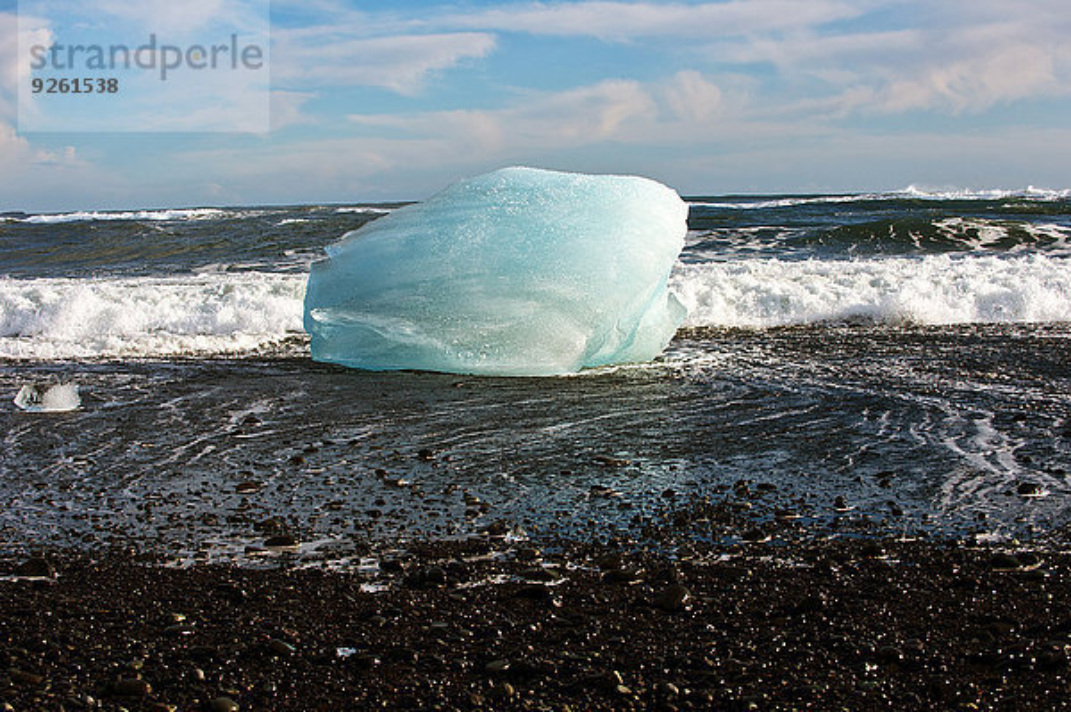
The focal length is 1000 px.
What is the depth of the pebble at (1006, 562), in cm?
380.5
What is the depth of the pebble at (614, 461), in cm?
548.0
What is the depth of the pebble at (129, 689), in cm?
287.1
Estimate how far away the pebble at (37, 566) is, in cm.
387.5
